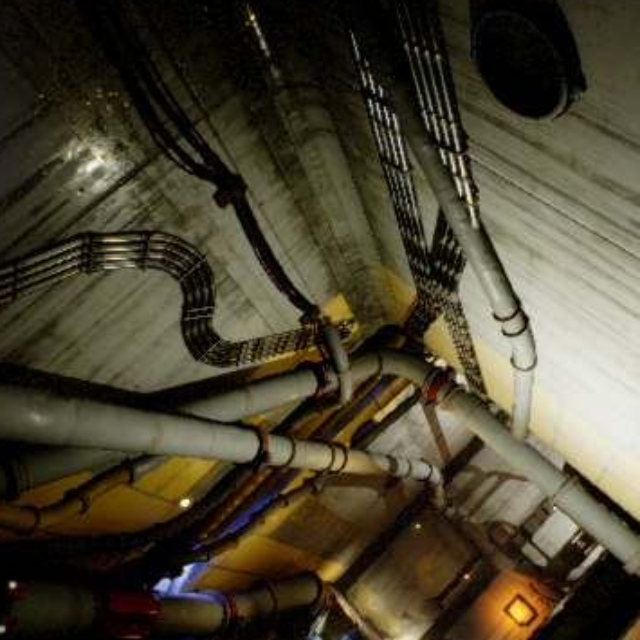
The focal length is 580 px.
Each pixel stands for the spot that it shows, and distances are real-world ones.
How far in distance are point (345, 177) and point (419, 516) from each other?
1635 centimetres

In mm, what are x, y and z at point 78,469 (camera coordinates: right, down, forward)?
(-2766, 1755, 6951)

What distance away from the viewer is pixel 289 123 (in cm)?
691

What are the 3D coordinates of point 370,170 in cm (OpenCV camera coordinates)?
(63, -176, 691)

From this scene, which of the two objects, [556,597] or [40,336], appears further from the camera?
[556,597]

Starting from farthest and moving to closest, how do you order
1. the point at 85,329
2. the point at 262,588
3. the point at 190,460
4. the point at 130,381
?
the point at 262,588
the point at 190,460
the point at 130,381
the point at 85,329

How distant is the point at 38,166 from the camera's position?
5455mm

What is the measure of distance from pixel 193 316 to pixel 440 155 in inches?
157

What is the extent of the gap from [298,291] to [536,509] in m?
15.2

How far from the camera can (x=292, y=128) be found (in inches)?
275

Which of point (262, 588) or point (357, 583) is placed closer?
point (262, 588)

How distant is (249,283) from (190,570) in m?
7.08

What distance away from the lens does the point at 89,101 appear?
5.40 m

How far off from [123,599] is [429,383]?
20.1 feet

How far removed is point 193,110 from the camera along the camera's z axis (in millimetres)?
6076

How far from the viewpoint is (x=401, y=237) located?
303 inches

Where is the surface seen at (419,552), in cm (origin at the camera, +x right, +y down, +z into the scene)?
(363, 844, 2020)

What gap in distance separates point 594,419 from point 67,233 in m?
6.30

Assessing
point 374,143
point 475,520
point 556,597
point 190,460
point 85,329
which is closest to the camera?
point 374,143

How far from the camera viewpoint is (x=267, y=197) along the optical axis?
740 centimetres

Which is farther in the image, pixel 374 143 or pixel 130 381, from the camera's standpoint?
pixel 130 381

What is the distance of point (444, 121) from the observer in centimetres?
465

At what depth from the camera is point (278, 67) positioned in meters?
6.32
